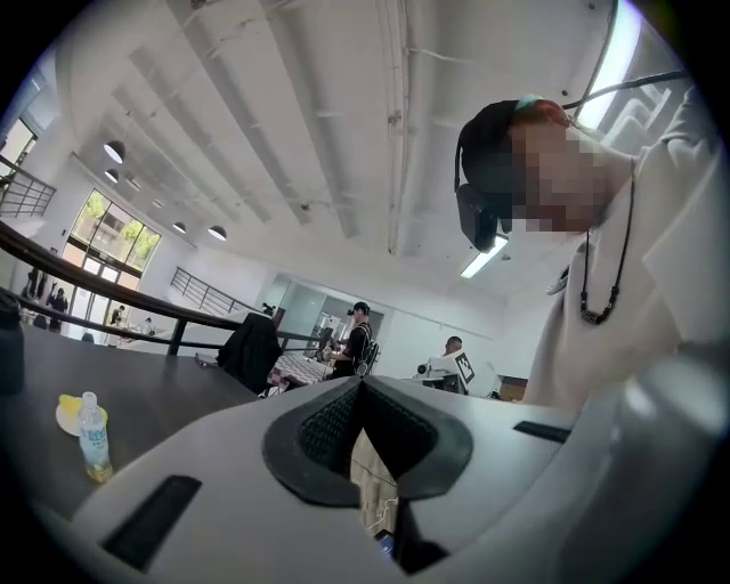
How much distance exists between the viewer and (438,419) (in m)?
0.059

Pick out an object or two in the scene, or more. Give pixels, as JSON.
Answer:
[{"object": "yellow blob", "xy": [71, 410]}, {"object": "bottle", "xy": [94, 438]}, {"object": "dark table", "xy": [171, 387]}]
